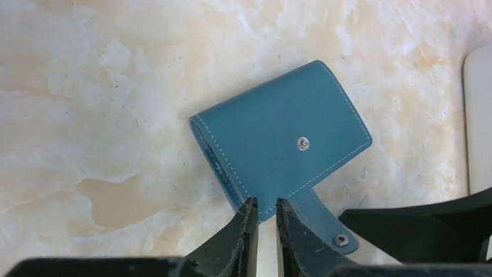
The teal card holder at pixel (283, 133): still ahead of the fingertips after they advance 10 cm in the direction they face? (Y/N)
N

